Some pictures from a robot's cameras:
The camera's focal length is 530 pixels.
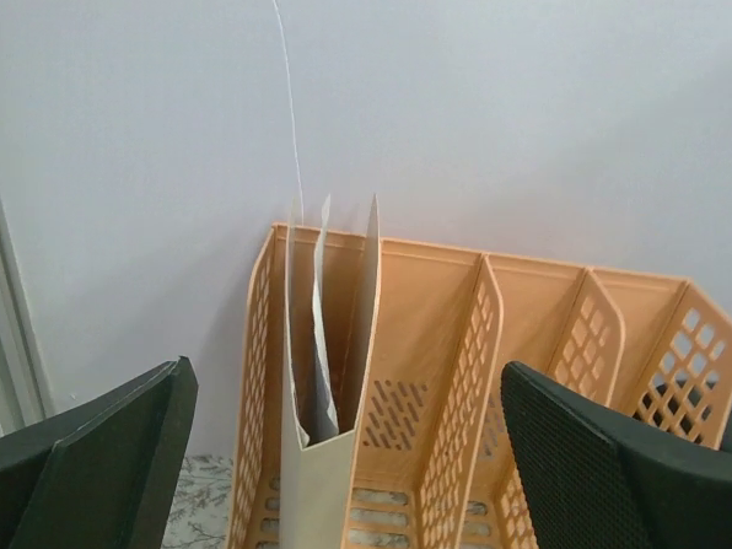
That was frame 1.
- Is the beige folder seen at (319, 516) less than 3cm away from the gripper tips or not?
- No.
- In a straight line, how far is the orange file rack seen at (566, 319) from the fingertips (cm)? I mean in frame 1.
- 32.1cm.
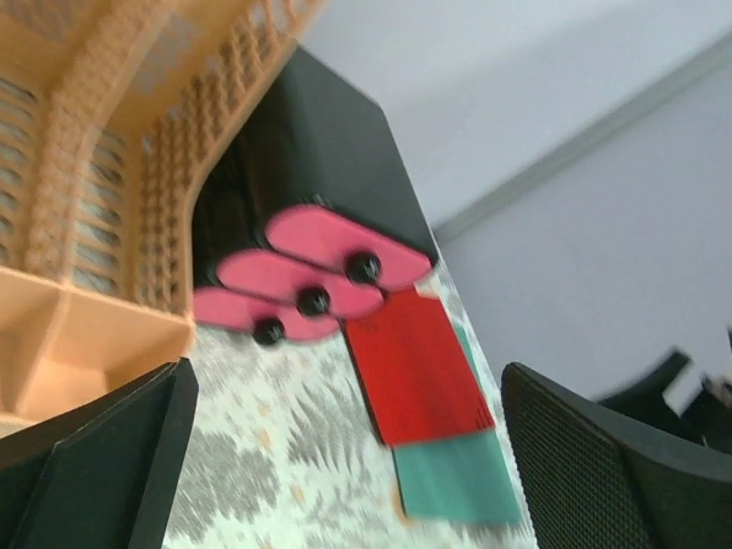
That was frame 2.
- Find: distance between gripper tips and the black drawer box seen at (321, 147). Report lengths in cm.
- 28.5cm.
